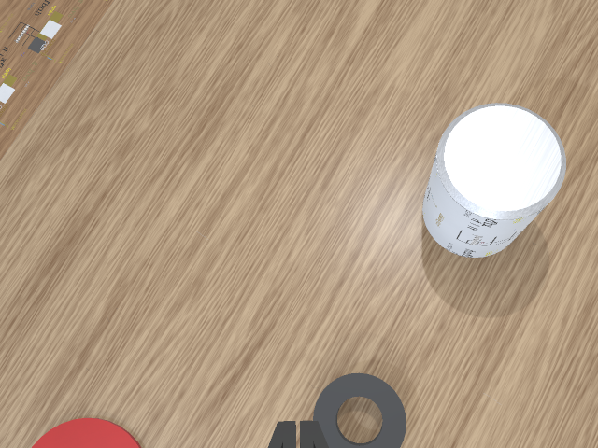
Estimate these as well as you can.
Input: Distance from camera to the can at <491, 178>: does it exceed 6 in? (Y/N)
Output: Y
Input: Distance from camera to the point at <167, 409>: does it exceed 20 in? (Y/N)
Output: N
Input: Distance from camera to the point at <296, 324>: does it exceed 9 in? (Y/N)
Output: Y
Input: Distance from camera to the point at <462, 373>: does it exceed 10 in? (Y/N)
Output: Y
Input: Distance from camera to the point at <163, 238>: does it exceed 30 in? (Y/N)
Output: N
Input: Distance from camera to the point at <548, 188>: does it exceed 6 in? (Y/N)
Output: Y
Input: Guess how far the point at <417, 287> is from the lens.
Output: about 17.3 in
